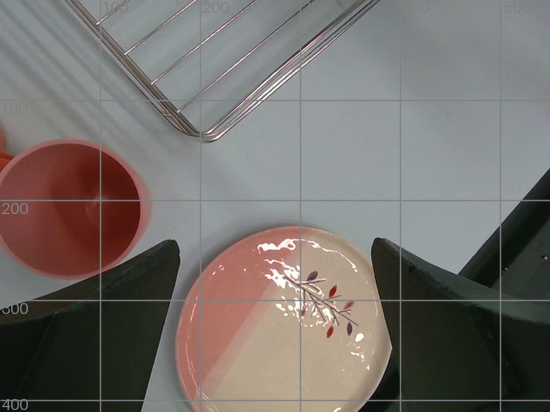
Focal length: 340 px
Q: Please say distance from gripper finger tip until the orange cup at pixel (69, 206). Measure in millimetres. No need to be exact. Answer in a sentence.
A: The gap between the jaw tips and the orange cup at pixel (69, 206) is about 190 mm.
